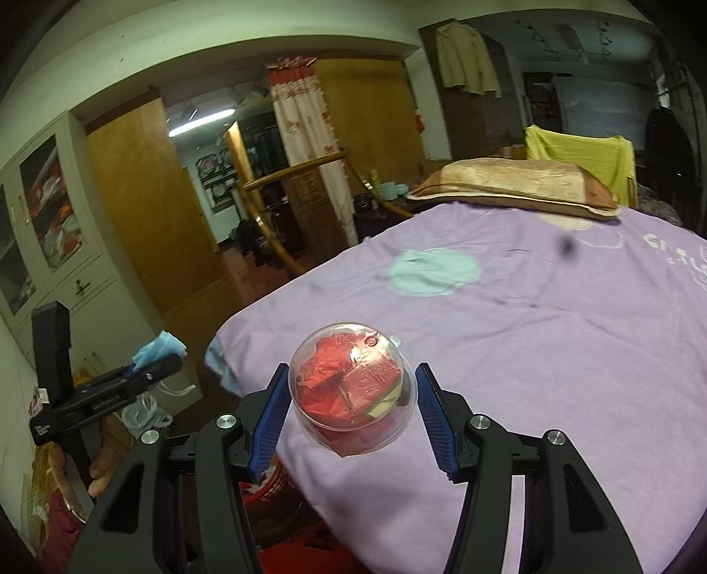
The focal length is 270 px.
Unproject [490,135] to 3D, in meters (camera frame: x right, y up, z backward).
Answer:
(1.219, 1.501, -1.901)

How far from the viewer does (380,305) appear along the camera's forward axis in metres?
0.389

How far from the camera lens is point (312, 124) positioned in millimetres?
1626

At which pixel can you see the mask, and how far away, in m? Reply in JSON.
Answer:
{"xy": [159, 348], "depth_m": 0.204}

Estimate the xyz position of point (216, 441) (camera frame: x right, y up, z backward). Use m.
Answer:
(-0.039, -0.040, -0.063)

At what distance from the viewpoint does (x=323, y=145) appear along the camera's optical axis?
5.723ft

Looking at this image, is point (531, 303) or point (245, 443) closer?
point (245, 443)

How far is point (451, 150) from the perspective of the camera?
2.216 meters

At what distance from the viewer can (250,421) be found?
0.252 ft

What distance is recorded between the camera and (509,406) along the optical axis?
21.0cm

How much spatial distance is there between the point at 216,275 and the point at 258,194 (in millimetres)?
2368

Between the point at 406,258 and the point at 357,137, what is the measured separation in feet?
6.263

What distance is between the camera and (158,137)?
1.075 meters

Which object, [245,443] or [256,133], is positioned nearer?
[245,443]

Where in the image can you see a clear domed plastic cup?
(353, 397)

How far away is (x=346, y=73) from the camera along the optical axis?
1.626 metres

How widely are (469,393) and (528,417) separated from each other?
6.4 cm

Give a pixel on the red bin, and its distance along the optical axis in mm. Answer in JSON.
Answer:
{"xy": [264, 490], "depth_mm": 359}

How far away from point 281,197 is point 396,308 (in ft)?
12.435

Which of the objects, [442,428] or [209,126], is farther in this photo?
[209,126]

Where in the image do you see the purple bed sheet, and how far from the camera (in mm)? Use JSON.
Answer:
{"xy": [552, 353], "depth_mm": 237}

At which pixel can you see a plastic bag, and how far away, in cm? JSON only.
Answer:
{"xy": [141, 410], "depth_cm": 104.7}
